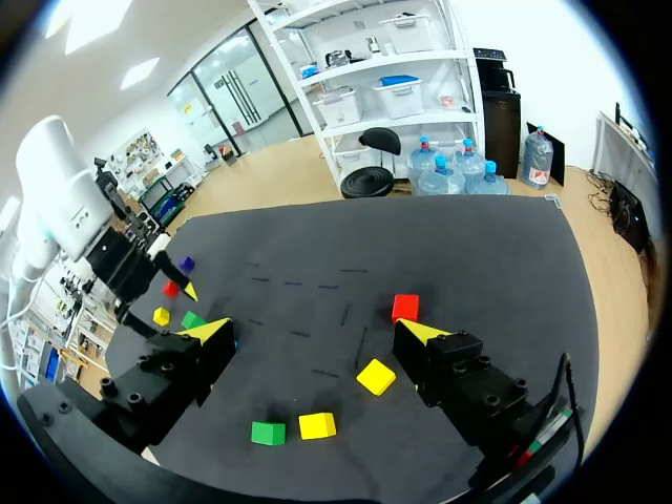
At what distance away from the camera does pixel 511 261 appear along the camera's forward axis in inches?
9.31

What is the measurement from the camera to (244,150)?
12.639 feet

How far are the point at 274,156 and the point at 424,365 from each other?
3.460 m

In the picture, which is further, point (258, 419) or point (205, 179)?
point (205, 179)

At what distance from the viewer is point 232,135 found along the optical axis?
3.638 m

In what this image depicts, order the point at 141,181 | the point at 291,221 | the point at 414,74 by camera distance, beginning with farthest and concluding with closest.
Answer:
the point at 141,181 → the point at 414,74 → the point at 291,221

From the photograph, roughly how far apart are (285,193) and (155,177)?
3122 mm

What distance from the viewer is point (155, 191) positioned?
320.0 centimetres

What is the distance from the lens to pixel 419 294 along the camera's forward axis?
10.77 inches

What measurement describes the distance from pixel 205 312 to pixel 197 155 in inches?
190.27

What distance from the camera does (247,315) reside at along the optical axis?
35.7 cm

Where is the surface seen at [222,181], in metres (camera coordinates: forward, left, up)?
(3.381, 1.669, 1.067)

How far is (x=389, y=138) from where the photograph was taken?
1023 millimetres

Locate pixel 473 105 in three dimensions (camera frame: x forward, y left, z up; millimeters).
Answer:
(1050, -1064, 974)

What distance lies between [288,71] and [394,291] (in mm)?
1470

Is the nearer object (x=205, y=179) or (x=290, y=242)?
(x=290, y=242)

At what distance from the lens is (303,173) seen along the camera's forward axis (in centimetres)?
238.1

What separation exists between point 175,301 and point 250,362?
1.028 feet

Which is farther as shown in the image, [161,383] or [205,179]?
[205,179]

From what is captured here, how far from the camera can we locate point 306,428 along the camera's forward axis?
0.177 m

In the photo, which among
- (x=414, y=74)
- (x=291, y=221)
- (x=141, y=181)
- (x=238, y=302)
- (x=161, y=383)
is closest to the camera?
(x=161, y=383)

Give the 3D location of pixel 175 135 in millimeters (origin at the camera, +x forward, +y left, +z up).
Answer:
(3581, 3102, 2319)

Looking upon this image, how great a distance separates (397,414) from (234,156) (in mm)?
4480
